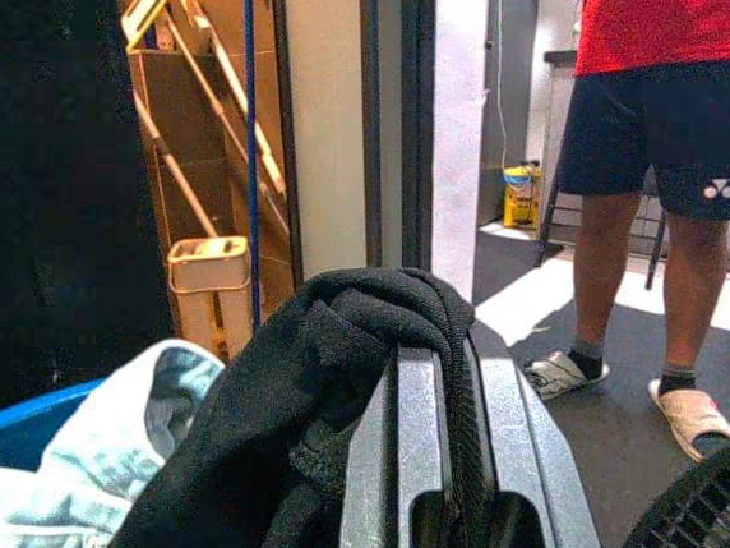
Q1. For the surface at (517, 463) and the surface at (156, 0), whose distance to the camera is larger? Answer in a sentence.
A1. Seen from the camera, of the surface at (517, 463) and the surface at (156, 0) the further one is the surface at (156, 0).

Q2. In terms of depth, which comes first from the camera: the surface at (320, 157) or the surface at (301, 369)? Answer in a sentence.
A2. Looking at the surface at (320, 157) and the surface at (301, 369), what sits nearer the lens is the surface at (301, 369).

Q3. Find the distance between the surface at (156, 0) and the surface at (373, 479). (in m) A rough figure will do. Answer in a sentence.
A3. The surface at (156, 0) and the surface at (373, 479) sit about 1.55m from each other.

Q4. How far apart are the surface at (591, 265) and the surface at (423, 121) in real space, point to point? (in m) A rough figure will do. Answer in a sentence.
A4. As the crow flies, the surface at (591, 265) to the surface at (423, 121) is 0.47m.

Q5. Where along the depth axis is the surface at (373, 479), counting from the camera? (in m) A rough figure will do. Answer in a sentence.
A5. The z-distance from the camera to the surface at (373, 479) is 0.07m.

